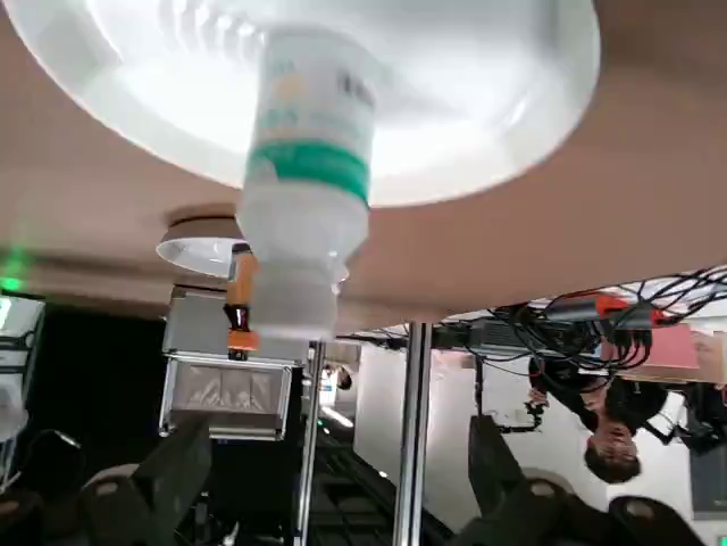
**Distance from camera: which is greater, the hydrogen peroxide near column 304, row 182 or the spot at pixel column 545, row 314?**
I think the spot at pixel column 545, row 314.

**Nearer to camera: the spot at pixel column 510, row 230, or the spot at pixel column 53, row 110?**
That would be the spot at pixel column 53, row 110.

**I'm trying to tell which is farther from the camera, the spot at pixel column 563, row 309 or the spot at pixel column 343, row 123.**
The spot at pixel column 563, row 309, by depth.

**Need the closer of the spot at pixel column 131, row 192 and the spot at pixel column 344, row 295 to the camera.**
It's the spot at pixel column 131, row 192.

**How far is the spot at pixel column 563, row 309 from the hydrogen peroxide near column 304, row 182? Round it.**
Roughly 22 inches in a straight line.

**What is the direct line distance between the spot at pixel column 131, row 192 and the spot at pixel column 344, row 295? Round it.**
Around 17 inches, point to point.

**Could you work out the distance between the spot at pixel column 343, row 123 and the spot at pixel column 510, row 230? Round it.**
They're about 9 inches apart.

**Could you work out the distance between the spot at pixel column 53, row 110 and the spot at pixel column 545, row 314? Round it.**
Roughly 25 inches.

